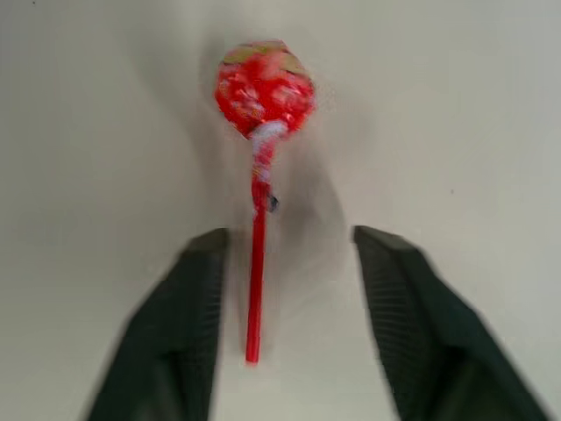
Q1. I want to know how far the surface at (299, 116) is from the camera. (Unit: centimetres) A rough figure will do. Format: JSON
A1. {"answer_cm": 10}

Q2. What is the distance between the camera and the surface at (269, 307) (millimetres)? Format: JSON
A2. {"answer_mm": 102}

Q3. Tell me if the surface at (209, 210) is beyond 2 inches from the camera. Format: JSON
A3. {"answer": true}

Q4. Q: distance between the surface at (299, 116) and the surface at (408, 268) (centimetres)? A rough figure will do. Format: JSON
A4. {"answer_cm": 5}

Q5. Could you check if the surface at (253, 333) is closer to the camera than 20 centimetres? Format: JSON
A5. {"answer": true}

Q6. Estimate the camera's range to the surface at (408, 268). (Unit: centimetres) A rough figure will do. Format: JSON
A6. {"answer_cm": 7}

